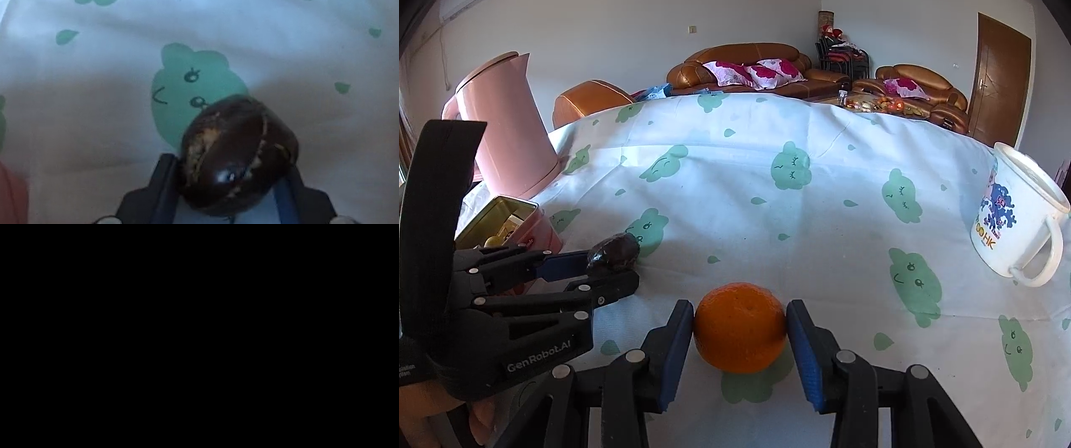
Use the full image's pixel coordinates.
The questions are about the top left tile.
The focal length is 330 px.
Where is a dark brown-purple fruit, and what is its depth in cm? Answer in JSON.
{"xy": [238, 160], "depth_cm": 9.6}
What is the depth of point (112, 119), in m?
0.140
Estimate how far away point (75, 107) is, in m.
0.143
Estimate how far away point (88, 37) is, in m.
0.173
